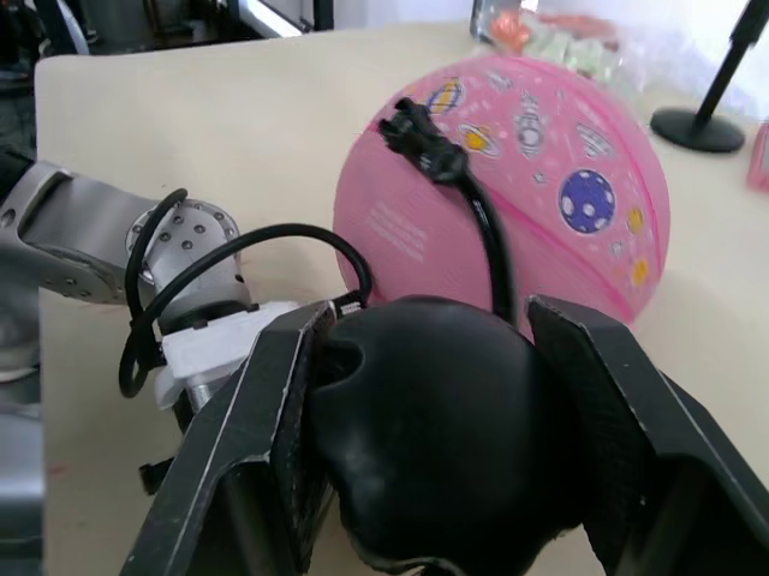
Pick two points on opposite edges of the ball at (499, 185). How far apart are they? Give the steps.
True span ~ 14.7 cm
Opposite edges: (342, 170), (668, 201)
Span in the image = sqrt((668 - 342)**2 + (201 - 170)**2) = 327 px
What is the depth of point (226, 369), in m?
0.169
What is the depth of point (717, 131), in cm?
52.2
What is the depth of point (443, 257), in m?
0.182
